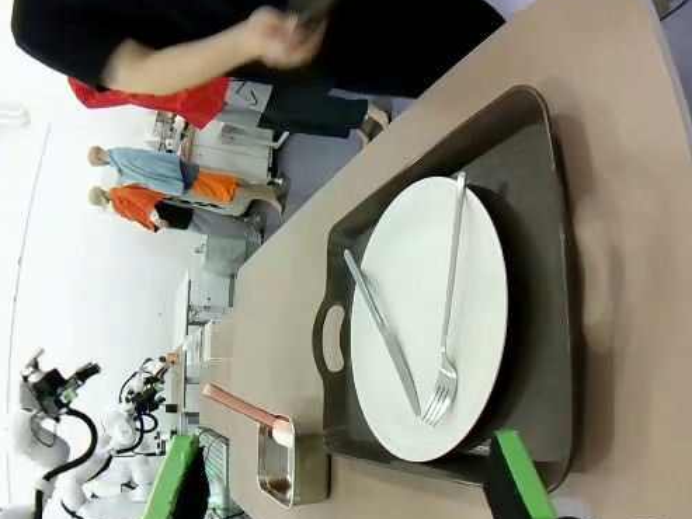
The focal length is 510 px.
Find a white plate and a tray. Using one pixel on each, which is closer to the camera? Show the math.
White plate: pixel (404, 263), depth ≈ 50.8 cm
Tray: pixel (504, 147), depth ≈ 40.2 cm
Depths: 40.2 < 50.8
Closer: tray
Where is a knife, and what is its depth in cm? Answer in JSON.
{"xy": [392, 344], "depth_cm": 51.0}
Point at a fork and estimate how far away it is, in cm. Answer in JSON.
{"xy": [438, 406], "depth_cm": 43.1}
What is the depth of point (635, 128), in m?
0.283
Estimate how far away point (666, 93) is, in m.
0.259
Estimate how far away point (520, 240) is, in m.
0.379
